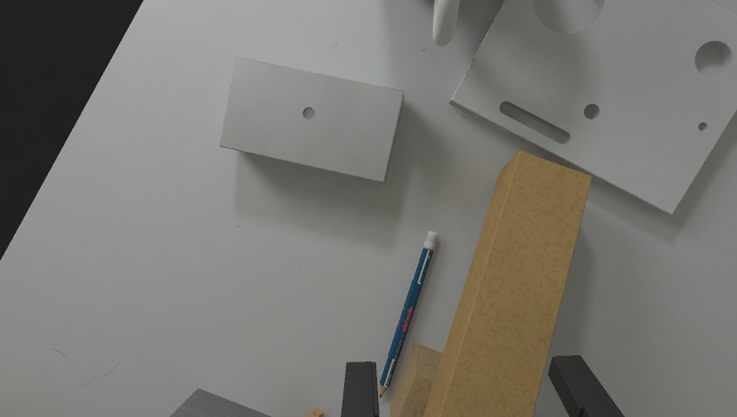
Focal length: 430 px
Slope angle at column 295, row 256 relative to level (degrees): 0
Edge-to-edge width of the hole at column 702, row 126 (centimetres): 0.5
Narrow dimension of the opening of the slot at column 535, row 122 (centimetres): 0.8
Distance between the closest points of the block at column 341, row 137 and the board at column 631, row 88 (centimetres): 2.8
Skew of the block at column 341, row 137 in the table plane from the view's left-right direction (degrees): 12
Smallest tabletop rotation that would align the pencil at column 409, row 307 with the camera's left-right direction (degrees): 73
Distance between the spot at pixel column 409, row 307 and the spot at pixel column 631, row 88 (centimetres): 18.3
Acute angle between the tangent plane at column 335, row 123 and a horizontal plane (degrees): 0
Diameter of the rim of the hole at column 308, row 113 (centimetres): 0.7
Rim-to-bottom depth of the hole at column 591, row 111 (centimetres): 0.7
